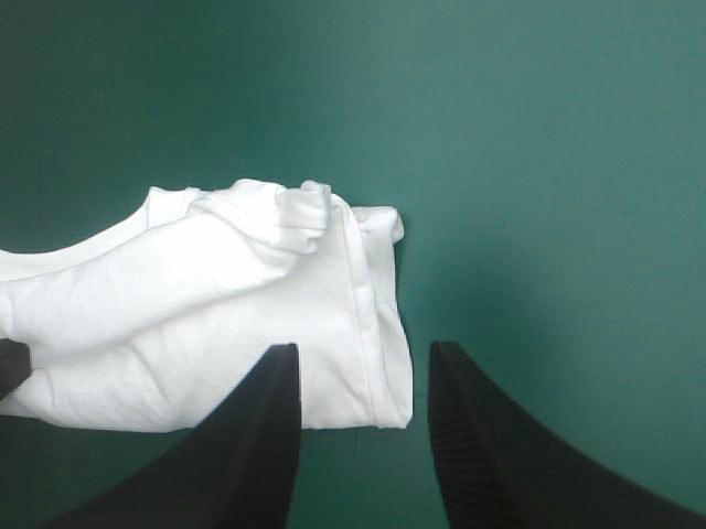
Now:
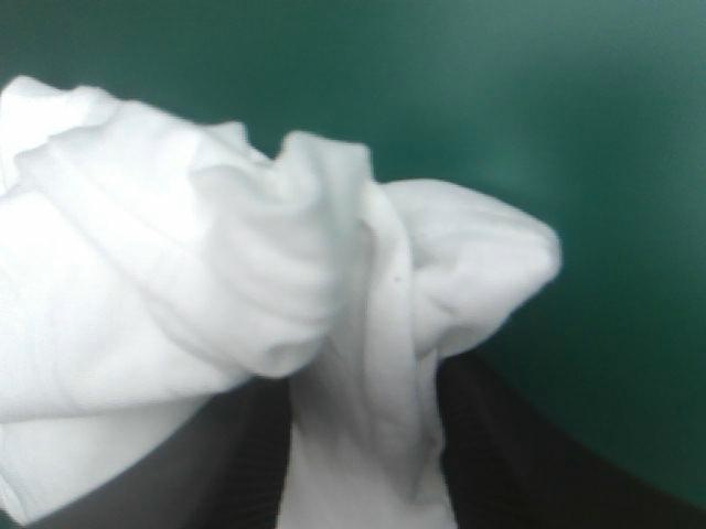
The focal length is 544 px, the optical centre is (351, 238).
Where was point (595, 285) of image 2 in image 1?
[420, 240]
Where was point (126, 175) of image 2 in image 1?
[249, 201]
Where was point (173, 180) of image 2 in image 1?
[267, 200]
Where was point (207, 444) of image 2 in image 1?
on the gripper
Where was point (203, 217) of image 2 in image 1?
[280, 210]
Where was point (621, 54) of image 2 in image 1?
[412, 159]
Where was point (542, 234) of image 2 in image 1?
[394, 212]
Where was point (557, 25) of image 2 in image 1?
[391, 151]
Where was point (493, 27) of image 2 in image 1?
[369, 153]
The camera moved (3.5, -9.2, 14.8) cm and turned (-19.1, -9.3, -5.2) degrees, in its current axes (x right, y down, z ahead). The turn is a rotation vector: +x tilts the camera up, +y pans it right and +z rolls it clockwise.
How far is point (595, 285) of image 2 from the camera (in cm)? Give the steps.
Match in image 1: (420, 240)
Lens distortion: small
Without the rotation = (420, 240) rotated by (19.1, 9.3, 5.2) degrees = (528, 60)
Parallax in y = 60 − 285 = -225 px
Pixels from centre = 60 − 238 = -178 px
Depth = (focal length × move down − pixels from centre × move ahead) ÷ parallax = (544 × (-9.2) − (-178) × 14.8) ÷ (-225) = (-5004.8 − (-2634.4)) ÷ (-225) = -2370.4 ÷ (-225) = 10.5 cm
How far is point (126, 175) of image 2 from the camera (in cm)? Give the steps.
Match in image 1: (249, 201)
Lens distortion: small
Without the rotation = (249, 201) rotated by (19.1, 9.3, 5.2) degrees = (347, 3)
Parallax in x = 347 − 126 = 221 px
Pixels from centre = 347 − 351 = -4 px
Depth = (focal length × move right − pixels from centre × move ahead) ÷ parallax = (544 × 3.5 − (-4) × 14.8) ÷ 221 = (1904 − (-59.2)) ÷ 221 = 1963.2 ÷ 221 = 8.9 cm
